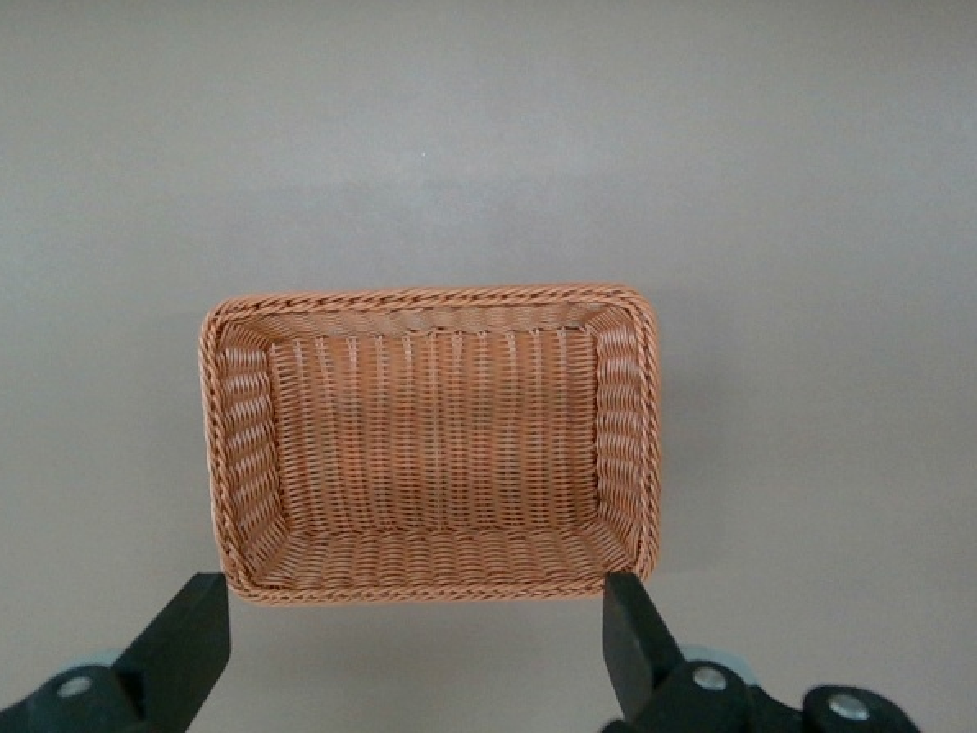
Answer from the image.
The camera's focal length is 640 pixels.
Centering the tool tip on the rectangular reddish-brown wicker basket located at <417, 445> calls for a sideways translation of 2.5cm left.
